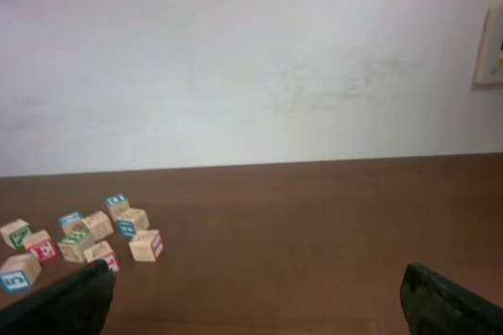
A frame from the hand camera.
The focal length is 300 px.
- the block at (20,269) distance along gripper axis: 20.9 cm
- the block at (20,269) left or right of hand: left
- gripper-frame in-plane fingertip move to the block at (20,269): left: 29.1 cm / down: 19.9 cm
